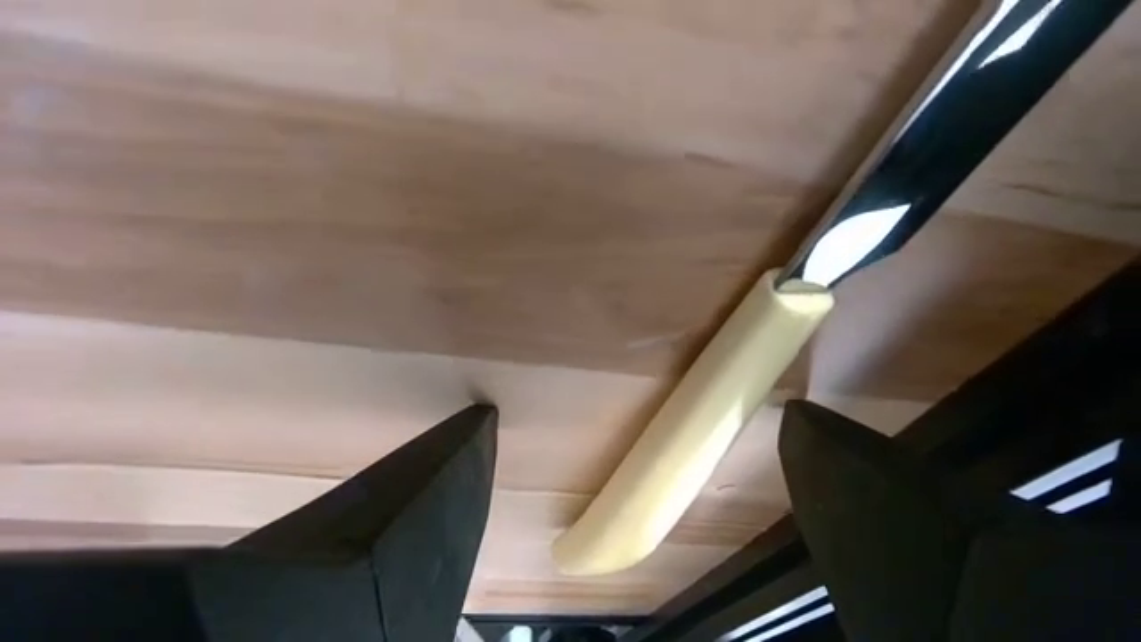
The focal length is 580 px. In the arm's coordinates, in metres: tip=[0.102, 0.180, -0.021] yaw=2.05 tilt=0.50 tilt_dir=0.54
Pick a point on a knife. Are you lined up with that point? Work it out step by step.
Knife: pixel (687, 437)
Spot straight below the gripper: (632, 419)
Offset right in the image ≈ 0.008 m
Offset up in the image ≈ 0.009 m, ignoring height (the point only appears below the landing spot because of the viewpoint)
Image right, in the arm's axes = (cos(yaw), sin(yaw)) = (cos(2.05), sin(2.05)) = (-0.461, 0.887)
Image up, in the arm's axes = (-sin(yaw), cos(yaw)) = (-0.887, -0.461)
Move = offset right × image right + offset up × image up = 0.008 × (-0.461, 0.887) + 0.009 × (-0.887, -0.461) = (-0.012, 0.003) m
Goal = tip + move = (0.102, 0.180) + (-0.012, 0.003) = (0.090, 0.183) m
Length of the move = √((-0.012)² + 0.003²) = 0.012 m
Lined up (within 0.02 m)? 0.012 < 0.02, so yes
